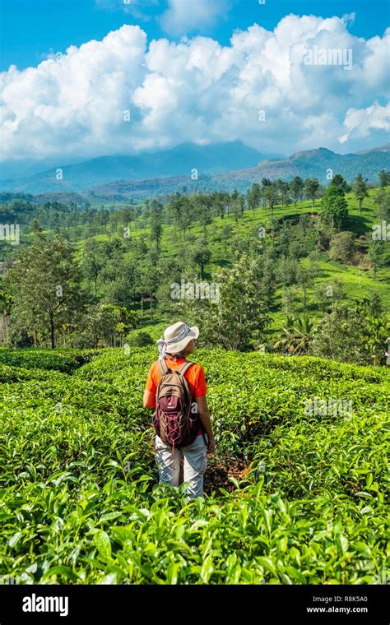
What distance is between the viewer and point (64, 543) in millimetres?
2773

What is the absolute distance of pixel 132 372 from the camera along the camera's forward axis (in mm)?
12266

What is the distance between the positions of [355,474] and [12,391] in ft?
22.9

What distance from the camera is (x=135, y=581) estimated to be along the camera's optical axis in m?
2.49

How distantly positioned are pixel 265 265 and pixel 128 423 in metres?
73.3

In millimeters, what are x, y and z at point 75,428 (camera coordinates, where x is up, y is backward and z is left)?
(-1504, -5551, 1558)

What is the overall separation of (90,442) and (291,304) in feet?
215

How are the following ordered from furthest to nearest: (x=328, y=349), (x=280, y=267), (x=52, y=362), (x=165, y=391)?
(x=280, y=267) > (x=328, y=349) > (x=52, y=362) > (x=165, y=391)

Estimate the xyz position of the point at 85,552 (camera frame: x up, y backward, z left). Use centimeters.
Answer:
(-157, -279, 71)

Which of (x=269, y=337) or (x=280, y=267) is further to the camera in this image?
(x=280, y=267)

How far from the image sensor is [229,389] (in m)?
8.52

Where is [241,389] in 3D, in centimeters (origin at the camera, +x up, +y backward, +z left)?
(-161, -891, -97)

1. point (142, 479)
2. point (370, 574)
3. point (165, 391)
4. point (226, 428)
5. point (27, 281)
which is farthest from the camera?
point (27, 281)

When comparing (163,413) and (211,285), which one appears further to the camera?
(211,285)

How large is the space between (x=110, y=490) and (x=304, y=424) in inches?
143

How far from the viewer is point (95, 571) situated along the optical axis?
2594 millimetres

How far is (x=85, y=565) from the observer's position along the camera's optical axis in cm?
270

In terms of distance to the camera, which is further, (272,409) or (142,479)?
(272,409)

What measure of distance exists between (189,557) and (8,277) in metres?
66.9

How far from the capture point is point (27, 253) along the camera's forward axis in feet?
102

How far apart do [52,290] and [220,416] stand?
2579 cm

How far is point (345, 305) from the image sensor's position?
41812mm

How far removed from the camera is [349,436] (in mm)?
5250
